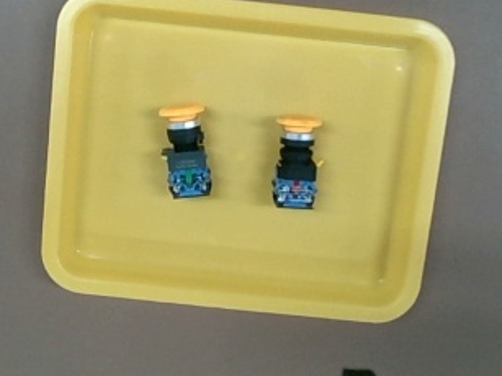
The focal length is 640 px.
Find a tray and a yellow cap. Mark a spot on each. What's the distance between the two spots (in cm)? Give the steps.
Tray: pixel (136, 53), depth ≈ 55.6 cm
Yellow cap: pixel (183, 111), depth ≈ 54.0 cm
Difference in the image plane ≈ 6.7 cm
Depth difference = 55.6 − 54.0 = 1.6 cm
Total distance = √(difference in the image plane² + depth difference²) = √(6.7² + 1.6²) = 6.9 cm
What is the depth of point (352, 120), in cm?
56.0
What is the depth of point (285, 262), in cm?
57.9
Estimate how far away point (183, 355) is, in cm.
59.2
